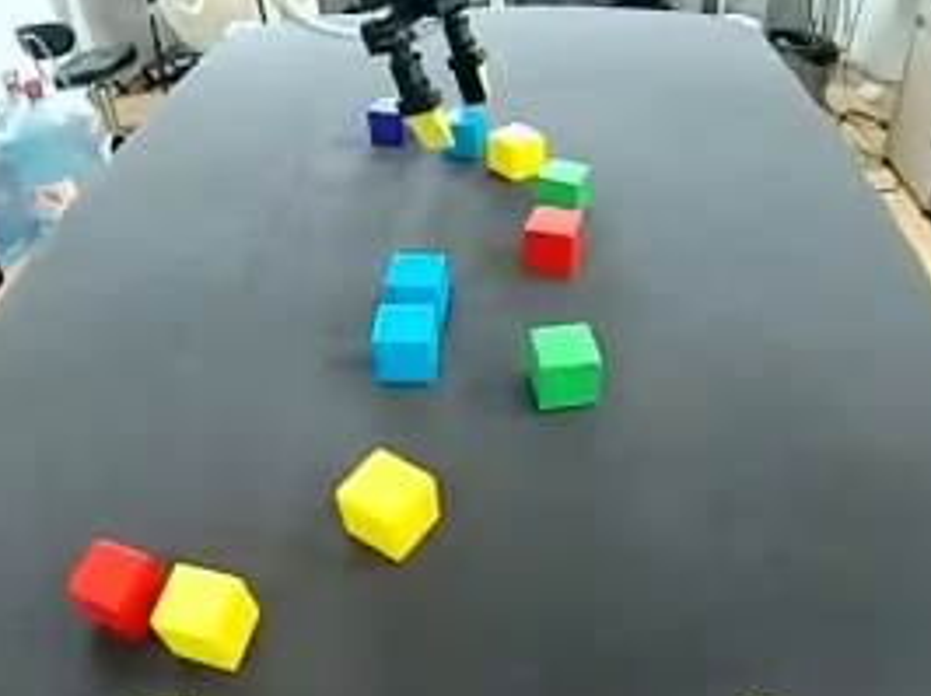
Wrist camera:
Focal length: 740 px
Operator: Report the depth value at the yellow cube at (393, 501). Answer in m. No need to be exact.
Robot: 0.31m
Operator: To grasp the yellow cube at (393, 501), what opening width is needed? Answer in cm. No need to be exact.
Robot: 4cm
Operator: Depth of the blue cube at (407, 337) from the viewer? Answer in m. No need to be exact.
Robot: 0.37m
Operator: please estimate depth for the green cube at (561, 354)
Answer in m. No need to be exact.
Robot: 0.36m
